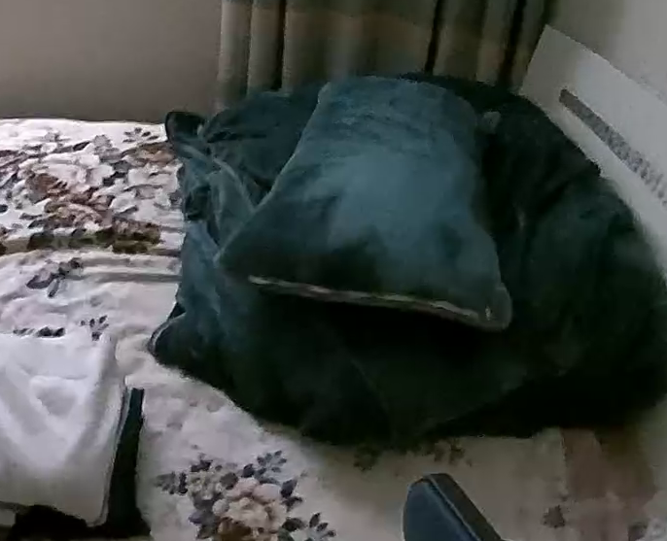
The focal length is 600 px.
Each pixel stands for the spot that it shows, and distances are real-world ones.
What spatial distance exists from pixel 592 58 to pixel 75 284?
130.8 cm

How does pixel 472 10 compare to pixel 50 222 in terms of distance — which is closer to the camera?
pixel 50 222

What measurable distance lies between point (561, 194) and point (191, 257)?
2.321 feet

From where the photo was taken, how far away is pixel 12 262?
99.6 centimetres

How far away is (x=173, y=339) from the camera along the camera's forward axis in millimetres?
910

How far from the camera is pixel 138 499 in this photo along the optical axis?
2.339 ft

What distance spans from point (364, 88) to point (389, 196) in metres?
0.428

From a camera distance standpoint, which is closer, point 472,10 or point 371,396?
point 371,396

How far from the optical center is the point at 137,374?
87.0cm

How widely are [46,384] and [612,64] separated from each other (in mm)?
1391

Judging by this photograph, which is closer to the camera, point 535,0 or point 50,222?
point 50,222

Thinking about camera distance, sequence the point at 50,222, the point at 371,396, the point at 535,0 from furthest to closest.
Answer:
the point at 535,0, the point at 50,222, the point at 371,396

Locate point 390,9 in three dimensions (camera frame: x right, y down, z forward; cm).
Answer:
(19.6, -72.4, 157.1)

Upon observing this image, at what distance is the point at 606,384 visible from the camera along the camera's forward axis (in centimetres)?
91.2

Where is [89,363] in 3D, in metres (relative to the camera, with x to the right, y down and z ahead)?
(-0.306, 0.120, 0.706)

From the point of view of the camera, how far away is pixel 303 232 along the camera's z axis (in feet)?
2.783

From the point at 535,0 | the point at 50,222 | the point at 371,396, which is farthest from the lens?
the point at 535,0

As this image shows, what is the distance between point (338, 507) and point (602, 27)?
1.299 meters

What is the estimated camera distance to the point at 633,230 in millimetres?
1044

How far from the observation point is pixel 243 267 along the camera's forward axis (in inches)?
33.33

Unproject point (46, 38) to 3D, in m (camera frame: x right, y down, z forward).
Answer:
(-0.832, -0.730, 1.568)

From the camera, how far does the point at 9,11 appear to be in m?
1.498

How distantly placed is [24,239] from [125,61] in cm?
83.3
